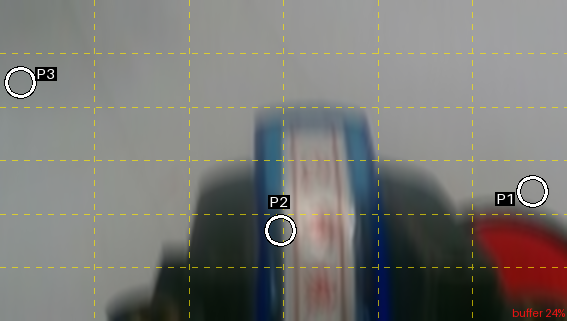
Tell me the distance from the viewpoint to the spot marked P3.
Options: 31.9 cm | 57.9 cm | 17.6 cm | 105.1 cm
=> 31.9 cm
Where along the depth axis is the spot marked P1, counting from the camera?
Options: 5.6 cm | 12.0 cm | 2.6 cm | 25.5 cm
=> 25.5 cm
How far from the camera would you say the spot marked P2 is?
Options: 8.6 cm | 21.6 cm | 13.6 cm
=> 8.6 cm
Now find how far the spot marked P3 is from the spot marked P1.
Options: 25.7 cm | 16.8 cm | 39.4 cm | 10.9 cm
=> 25.7 cm
